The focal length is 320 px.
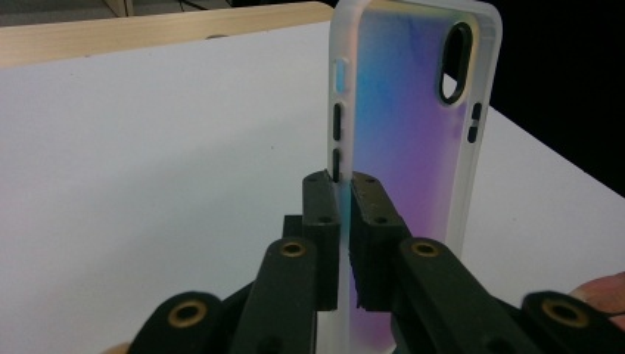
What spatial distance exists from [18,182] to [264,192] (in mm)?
154

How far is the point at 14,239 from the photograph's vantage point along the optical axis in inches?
6.94

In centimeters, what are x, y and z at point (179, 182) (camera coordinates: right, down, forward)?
(-9.5, 0.4, 22.9)

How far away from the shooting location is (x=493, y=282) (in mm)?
248

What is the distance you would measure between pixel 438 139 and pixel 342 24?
0.328 ft

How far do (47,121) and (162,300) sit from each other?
0.162 m

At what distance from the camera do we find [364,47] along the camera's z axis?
0.132 metres

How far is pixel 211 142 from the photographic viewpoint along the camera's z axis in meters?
0.261

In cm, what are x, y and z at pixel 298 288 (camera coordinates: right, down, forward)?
(-0.3, 2.1, 6.0)

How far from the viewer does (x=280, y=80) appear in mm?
342

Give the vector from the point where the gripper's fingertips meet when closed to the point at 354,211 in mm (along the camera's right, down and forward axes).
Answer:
(3, 3, -20)

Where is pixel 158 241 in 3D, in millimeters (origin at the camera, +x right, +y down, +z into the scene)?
(-96, 40, 198)

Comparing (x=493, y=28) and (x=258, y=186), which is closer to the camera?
(x=493, y=28)

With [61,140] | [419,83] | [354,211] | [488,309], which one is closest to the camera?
[488,309]

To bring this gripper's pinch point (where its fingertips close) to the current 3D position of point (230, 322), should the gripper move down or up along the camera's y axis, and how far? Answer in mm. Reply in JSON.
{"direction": "down", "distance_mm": 20}

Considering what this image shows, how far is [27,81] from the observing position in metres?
0.248

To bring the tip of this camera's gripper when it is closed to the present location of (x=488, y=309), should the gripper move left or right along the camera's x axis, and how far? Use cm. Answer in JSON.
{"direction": "right", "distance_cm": 2.1}

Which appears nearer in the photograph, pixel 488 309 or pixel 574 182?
pixel 488 309

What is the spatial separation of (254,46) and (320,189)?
0.317 metres

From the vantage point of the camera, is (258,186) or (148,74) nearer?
(258,186)

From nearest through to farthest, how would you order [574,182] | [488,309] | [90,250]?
[488,309], [90,250], [574,182]

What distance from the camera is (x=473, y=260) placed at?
256 mm

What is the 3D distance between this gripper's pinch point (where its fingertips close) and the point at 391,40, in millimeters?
76

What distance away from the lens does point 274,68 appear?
1.156 ft

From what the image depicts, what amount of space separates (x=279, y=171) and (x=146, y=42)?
23.7 centimetres

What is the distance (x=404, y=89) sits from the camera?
0.158 metres

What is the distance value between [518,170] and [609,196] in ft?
0.390
